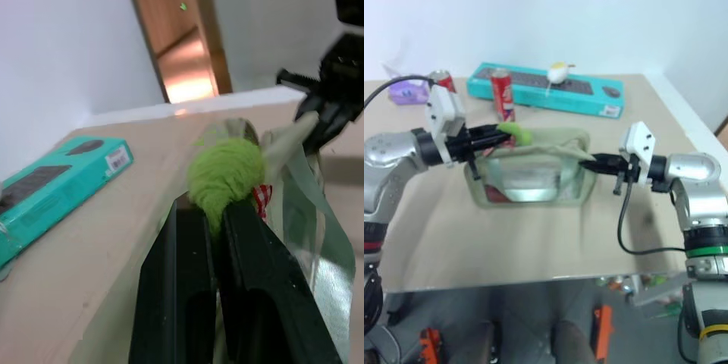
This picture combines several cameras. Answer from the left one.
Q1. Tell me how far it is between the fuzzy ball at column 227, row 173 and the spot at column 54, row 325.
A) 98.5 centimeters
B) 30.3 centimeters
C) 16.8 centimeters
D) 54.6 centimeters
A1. B

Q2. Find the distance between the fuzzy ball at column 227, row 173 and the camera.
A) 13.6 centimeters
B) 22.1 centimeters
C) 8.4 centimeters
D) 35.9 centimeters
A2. C

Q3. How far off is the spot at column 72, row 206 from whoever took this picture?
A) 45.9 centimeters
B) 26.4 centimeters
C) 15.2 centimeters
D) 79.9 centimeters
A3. A

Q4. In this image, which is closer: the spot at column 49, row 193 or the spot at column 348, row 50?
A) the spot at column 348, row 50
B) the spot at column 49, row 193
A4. A

